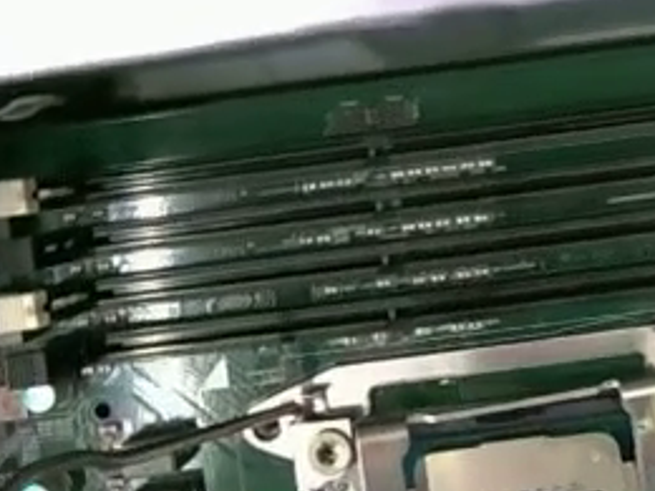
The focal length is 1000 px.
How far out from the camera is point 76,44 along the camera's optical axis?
0.046 metres

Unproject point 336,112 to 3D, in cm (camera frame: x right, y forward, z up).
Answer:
(0.2, 19.3, 2.6)

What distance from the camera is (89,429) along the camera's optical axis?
20.8 cm

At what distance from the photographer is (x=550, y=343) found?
7.44 inches

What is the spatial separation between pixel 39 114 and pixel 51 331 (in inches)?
1.66

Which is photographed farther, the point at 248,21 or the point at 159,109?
the point at 159,109

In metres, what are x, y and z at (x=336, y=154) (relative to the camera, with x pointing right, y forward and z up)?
(0.002, 0.193, 0.017)

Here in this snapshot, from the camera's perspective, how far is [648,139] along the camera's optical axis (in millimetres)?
181

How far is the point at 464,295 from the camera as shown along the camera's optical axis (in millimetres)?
190

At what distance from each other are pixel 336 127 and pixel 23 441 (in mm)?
87

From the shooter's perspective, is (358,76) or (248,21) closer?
(248,21)

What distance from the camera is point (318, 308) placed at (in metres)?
0.196

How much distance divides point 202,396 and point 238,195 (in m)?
0.040

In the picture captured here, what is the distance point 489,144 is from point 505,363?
0.042 m

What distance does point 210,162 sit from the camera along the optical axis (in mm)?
198

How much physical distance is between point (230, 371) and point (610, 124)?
0.087 m

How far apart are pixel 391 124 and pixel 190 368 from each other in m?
0.061

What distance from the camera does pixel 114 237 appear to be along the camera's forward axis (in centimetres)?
20.1

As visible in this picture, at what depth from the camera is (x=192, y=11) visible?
0.045 m

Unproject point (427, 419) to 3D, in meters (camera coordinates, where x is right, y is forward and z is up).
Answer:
(0.019, 0.191, -0.032)
